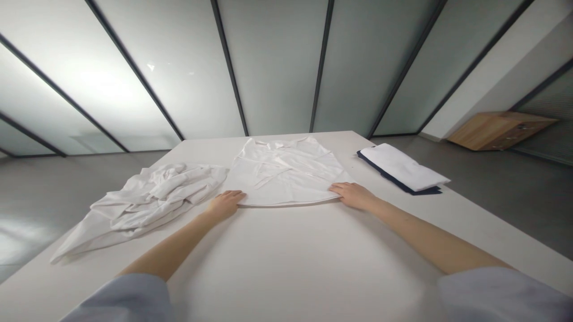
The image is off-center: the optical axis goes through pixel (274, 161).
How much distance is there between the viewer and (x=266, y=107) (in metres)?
1.885

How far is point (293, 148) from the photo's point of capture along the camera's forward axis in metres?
0.781

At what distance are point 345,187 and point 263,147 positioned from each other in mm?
514

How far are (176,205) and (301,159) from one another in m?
0.540

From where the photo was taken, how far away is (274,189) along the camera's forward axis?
50.9 cm

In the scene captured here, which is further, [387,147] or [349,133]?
[349,133]

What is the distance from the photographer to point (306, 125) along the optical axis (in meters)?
2.123

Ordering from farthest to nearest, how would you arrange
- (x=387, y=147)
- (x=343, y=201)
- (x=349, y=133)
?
(x=349, y=133) → (x=387, y=147) → (x=343, y=201)

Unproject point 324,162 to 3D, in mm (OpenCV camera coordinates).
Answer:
(233, 4, 649)

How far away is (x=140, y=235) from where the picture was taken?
0.379 m

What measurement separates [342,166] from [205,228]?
1.900 ft

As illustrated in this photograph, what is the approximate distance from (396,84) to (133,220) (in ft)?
8.868

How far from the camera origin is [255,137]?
0.918 metres

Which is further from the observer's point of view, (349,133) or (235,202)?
(349,133)

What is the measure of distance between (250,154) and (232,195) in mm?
364

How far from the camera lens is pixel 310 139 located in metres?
0.863

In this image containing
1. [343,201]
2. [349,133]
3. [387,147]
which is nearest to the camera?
[343,201]

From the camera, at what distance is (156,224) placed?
397mm

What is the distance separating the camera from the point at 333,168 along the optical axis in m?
0.604

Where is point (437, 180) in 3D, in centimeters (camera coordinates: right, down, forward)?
(53.5, 7.9, 45.7)

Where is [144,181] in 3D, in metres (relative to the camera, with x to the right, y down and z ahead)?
(-0.515, 0.105, 0.551)

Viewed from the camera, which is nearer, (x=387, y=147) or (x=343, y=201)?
(x=343, y=201)

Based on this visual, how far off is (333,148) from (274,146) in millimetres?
325
